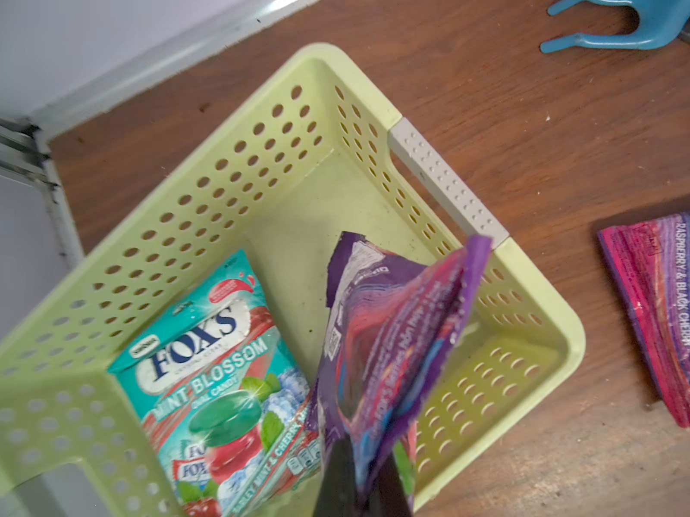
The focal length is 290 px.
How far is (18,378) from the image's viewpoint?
0.182 meters

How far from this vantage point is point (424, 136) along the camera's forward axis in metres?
0.240

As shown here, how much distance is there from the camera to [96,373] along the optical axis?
0.234 m

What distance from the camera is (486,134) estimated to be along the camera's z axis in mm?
234

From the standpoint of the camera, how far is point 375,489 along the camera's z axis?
0.067 m

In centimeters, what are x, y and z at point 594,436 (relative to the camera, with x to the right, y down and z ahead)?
(18.5, 12.3, 19.9)

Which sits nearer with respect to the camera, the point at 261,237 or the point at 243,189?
the point at 243,189

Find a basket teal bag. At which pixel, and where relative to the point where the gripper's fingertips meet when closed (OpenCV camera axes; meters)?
[213,381], offset (-0.096, 0.025, 0.110)

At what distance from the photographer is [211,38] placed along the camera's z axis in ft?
0.928

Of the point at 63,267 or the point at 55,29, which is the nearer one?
the point at 55,29

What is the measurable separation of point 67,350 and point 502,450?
1.025ft

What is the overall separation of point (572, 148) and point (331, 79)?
195 mm

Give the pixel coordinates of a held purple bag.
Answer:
[393, 336]

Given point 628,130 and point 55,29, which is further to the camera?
point 55,29

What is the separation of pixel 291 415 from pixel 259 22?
31.4 centimetres

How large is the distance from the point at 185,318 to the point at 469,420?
0.661ft

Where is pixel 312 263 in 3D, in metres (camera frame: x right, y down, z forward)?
(-0.026, 0.005, 0.238)

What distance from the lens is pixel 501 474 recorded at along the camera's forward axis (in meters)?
0.203

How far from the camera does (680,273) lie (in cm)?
18.4
